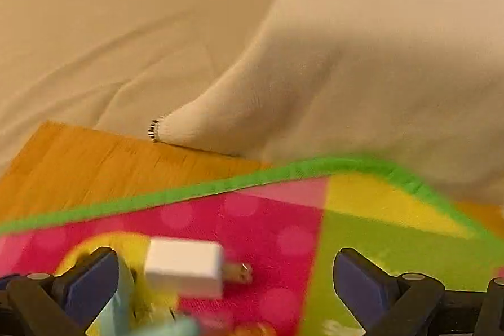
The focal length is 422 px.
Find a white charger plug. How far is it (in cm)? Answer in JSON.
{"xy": [185, 268], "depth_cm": 21.3}
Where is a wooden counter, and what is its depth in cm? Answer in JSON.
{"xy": [83, 164], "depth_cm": 32.0}
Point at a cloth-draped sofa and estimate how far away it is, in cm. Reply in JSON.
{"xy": [49, 28], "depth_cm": 59.6}
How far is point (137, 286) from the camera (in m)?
0.24
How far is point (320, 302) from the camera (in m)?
0.23
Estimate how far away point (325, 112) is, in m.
0.26
